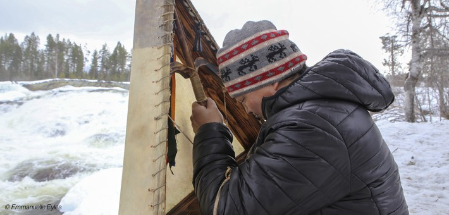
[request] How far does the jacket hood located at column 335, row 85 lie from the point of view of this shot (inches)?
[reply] 34.8 in
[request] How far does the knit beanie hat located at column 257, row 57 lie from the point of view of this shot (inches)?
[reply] 39.1 in
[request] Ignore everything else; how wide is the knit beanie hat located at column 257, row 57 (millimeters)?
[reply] 228 mm
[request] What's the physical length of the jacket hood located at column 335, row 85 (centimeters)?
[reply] 31.7 cm
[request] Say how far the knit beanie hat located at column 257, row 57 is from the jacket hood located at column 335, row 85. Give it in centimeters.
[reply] 23.1 cm
